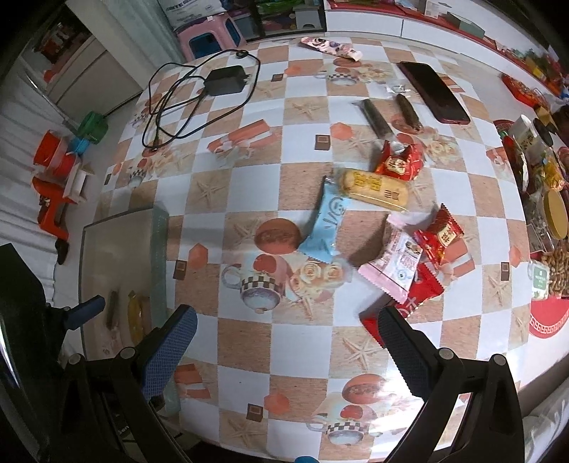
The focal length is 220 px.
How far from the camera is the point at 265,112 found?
0.971ft

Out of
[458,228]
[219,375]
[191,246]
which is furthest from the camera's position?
[191,246]

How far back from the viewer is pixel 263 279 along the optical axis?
246 millimetres

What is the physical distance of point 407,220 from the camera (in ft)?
0.753

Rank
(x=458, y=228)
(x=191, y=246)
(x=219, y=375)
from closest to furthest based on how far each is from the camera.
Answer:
(x=458, y=228), (x=219, y=375), (x=191, y=246)

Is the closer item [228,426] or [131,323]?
[228,426]

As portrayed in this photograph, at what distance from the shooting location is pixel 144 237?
285mm

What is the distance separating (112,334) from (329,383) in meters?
0.329

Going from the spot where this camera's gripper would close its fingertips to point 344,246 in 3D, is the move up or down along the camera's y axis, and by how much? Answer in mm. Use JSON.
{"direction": "up", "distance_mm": 33}

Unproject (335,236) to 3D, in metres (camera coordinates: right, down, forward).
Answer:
(0.052, -0.007, 0.230)

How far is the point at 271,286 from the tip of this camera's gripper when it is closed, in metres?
0.116

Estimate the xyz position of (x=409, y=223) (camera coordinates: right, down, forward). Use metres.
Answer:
(0.144, -0.023, 0.229)

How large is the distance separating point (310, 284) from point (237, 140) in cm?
22.6

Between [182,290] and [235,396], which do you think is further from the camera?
[182,290]

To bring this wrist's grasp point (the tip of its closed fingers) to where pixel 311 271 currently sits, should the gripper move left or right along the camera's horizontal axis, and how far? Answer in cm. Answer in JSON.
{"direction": "right", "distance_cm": 2.6}

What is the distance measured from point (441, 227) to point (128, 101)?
2568mm

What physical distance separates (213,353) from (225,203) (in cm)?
19.2

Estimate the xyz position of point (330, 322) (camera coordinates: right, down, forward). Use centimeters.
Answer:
(4.8, 8.6, 22.4)

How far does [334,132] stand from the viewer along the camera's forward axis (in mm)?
268

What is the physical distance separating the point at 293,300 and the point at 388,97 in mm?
338

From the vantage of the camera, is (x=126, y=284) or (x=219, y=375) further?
(x=126, y=284)

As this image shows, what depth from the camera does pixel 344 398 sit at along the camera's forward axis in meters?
0.201

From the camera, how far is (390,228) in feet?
0.722

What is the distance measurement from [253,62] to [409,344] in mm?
502

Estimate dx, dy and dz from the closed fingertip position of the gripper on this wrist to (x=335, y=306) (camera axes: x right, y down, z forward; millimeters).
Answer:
(52, 32, 97)

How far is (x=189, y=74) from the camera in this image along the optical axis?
35.2 cm

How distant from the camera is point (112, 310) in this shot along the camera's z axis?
0.263m
